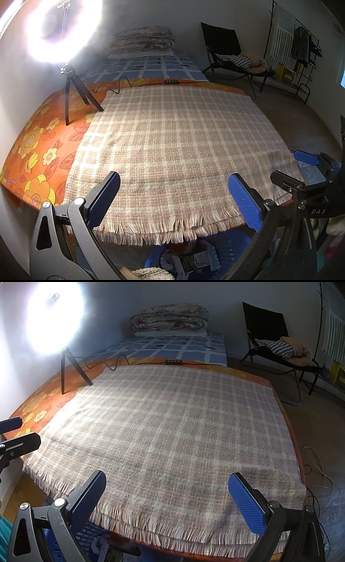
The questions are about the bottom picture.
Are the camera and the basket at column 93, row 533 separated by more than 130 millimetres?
yes
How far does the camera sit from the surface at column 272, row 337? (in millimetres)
Somewhere near 1089 millimetres.
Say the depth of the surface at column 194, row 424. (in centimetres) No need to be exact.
Its depth is about 32 centimetres.
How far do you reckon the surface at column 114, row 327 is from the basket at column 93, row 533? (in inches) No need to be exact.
About 60 inches, straight-line.
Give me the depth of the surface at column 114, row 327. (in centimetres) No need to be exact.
Its depth is about 113 centimetres.
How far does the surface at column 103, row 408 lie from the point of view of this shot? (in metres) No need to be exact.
It's about 0.36 metres away.
